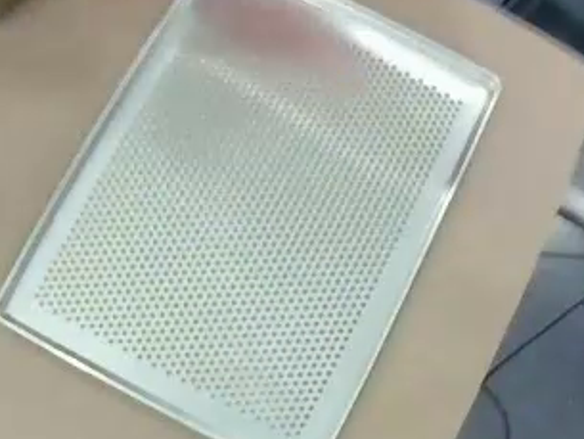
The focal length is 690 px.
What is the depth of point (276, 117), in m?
0.607
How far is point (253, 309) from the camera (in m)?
0.584
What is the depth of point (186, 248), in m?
0.590
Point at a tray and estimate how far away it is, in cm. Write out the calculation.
Location: (251, 198)
Edge pixels: (99, 125), (410, 286)
Size in pixels = sqrt((410 - 99)**2 + (286 - 125)**2) = 350 px
Real size ~ 31.0 cm
Depth = focal length * real size / size in pixels = 690 * 31.0 / 350 = 61.1 cm
